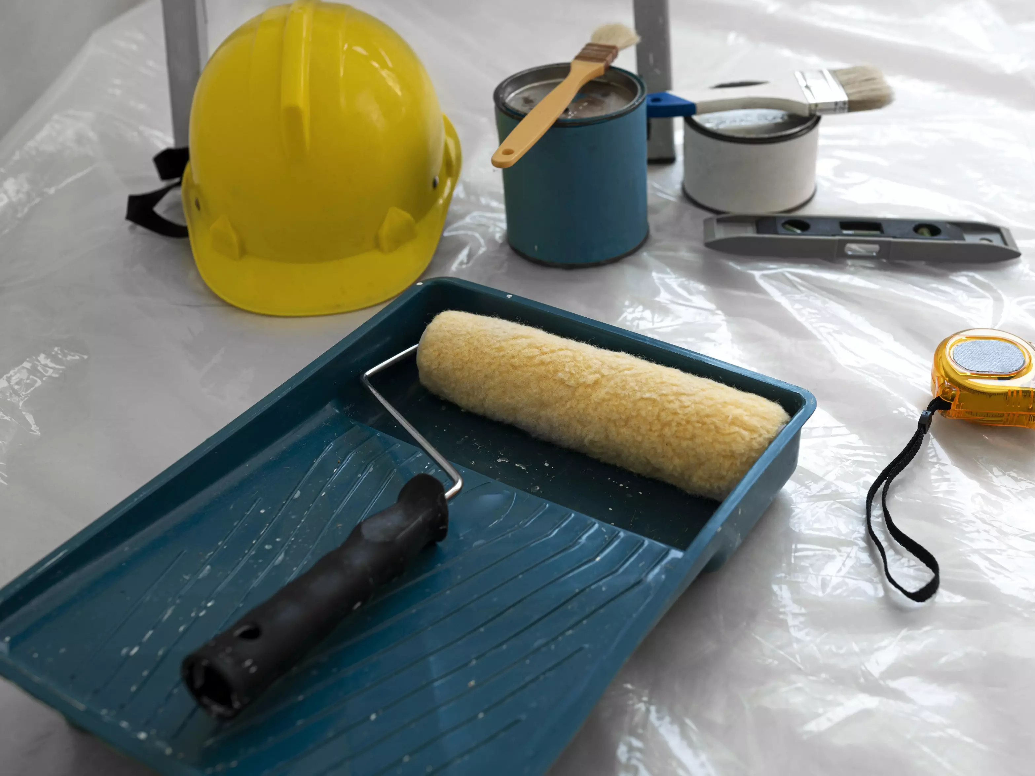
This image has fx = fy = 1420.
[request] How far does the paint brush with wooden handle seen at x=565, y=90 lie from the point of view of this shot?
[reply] Estimated at 1070 mm.
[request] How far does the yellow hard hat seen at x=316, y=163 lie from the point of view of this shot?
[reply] Estimated at 1037 mm.
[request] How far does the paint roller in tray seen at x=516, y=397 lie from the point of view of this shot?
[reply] Estimated at 926 mm.
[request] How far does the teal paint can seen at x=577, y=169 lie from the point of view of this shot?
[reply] Estimated at 1088 mm.
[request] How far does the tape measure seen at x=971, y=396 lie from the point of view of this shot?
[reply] Estimated at 951 mm.
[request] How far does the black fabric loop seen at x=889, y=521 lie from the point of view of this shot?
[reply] Estimated at 894 mm.
